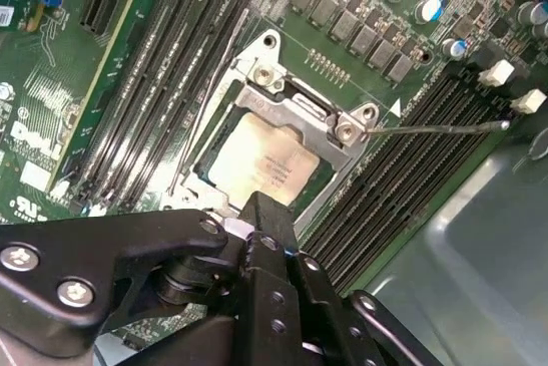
Give me the depth of the cpu at x=264, y=160. Answer in metres. Answer in a sentence.
The depth is 0.190 metres.
Let me know whether the cpu at x=264, y=160 exceeds 0.021 metres in width.
yes
